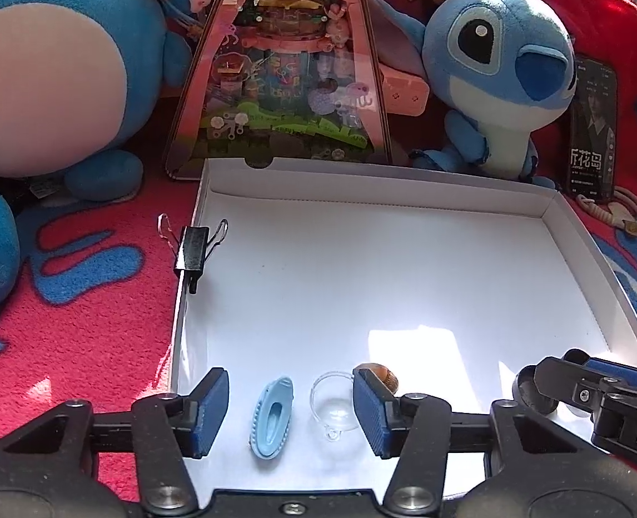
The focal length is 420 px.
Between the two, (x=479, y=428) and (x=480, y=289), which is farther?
(x=480, y=289)

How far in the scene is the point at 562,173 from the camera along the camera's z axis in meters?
0.404

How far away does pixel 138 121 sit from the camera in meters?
0.267

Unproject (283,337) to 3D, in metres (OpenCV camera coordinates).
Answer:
(-0.019, 0.042, 0.223)

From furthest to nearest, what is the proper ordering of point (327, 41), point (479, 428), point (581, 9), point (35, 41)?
point (581, 9)
point (327, 41)
point (35, 41)
point (479, 428)

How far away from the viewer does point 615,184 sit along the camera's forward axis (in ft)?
1.321

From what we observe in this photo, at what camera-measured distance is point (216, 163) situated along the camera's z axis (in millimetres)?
281

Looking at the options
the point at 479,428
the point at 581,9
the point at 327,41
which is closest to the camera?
the point at 479,428

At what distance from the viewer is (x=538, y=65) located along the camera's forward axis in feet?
0.830

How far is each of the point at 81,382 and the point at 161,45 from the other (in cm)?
22.6

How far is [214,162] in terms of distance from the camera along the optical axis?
0.918 feet

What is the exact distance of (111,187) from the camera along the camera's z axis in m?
0.276

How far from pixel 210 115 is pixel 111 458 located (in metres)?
0.237

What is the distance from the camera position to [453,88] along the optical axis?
29.4cm

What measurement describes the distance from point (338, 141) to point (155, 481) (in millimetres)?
285

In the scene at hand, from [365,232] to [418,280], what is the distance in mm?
53

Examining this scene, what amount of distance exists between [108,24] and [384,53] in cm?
21.8

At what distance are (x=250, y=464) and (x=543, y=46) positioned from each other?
0.329 meters

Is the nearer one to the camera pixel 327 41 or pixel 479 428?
pixel 479 428

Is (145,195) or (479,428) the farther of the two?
(145,195)

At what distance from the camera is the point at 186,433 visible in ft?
0.302

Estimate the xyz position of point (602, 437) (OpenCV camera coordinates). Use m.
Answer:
(0.108, 0.065, 0.118)

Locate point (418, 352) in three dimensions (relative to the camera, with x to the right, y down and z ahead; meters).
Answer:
(0.058, 0.053, 0.230)
